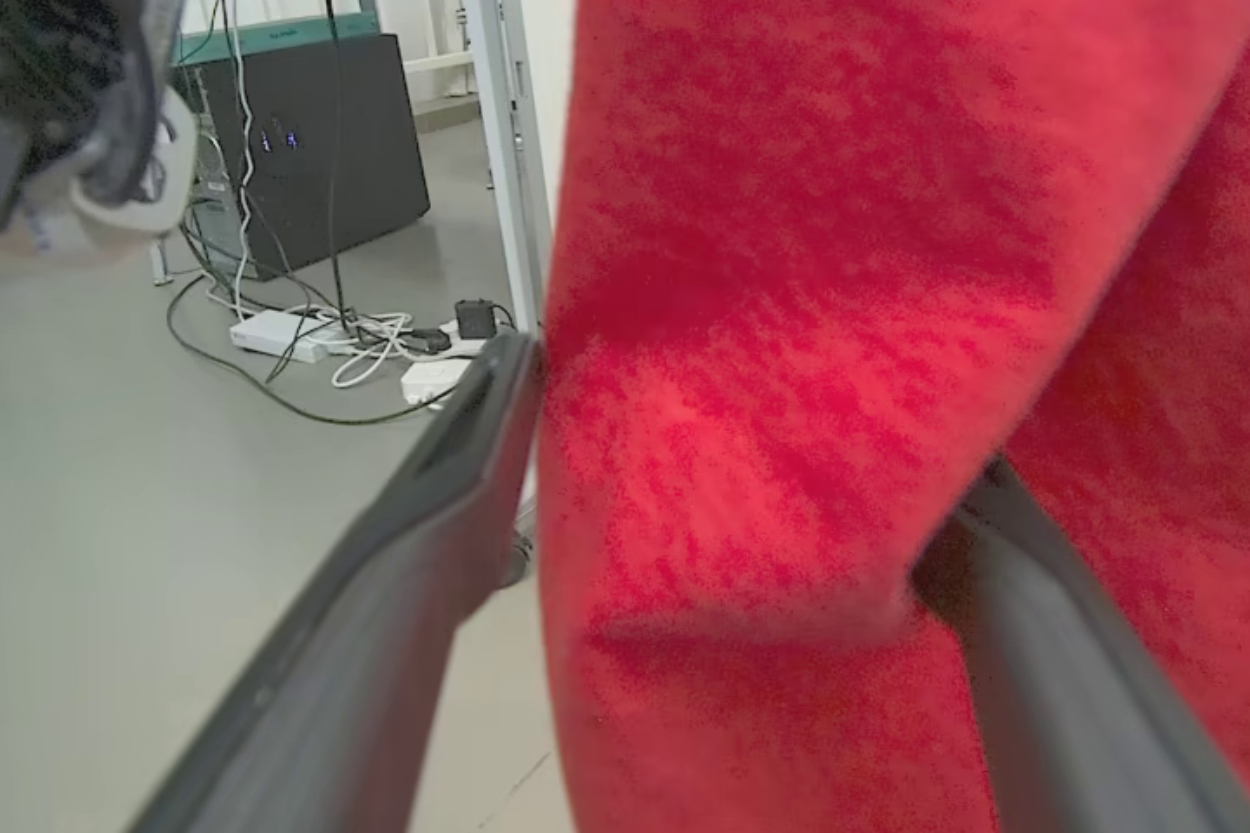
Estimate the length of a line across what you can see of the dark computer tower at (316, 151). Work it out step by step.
Actual size ≈ 48.1 cm
Opposite edges: (281, 47), (349, 245)
Size in pixels = √((349 - 281)² + (245 - 47)²) = 209 px
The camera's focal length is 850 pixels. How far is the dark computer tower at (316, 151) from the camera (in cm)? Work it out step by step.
Depth = focal length · actual size / size in pixels = 850 · 48.1 / 209 = 195.6 cm
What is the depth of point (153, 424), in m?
1.260
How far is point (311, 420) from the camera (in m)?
1.242
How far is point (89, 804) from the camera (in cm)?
67.0
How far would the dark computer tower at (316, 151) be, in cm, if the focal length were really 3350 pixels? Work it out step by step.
Depth = focal length · actual size / size in pixels = 3350 · 48.1 / 209 = 771.0 cm
